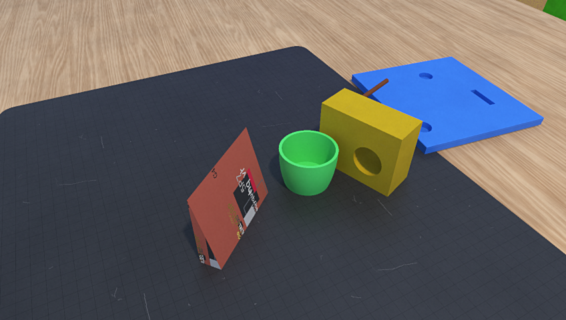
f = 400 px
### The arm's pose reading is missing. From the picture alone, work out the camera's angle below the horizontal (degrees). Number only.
41

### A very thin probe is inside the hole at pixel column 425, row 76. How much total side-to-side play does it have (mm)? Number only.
18

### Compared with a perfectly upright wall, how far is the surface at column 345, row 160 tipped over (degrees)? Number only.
0

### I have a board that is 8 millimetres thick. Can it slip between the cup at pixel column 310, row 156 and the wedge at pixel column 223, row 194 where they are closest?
yes

